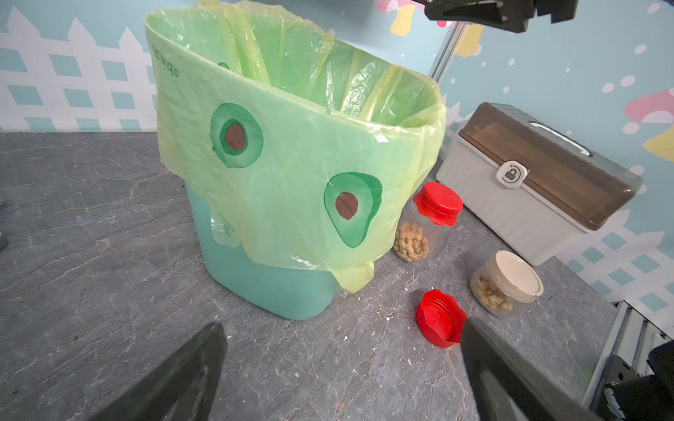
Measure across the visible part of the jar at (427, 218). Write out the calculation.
True size ~ 13.8 cm
Endpoints: (401, 258), (448, 187)
Size in pixels = sqrt((448 - 401)**2 + (258 - 187)**2) = 85 px
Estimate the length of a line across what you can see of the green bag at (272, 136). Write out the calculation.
True size ~ 17.6 cm
Endpoints: (156, 80), (406, 200)
Size in pixels = sqrt((406 - 156)**2 + (200 - 80)**2) = 277 px
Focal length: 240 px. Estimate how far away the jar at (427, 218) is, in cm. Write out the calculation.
Distance from the camera = focal length * true size / size in pixels = 240 * 13.8 / 85 = 39.0 cm
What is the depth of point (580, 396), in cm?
34.4
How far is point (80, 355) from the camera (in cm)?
22.3
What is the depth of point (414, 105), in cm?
25.8
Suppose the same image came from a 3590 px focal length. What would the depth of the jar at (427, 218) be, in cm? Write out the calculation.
Distance from the camera = focal length * true size / size in pixels = 3590 * 13.8 / 85 = 582.8 cm
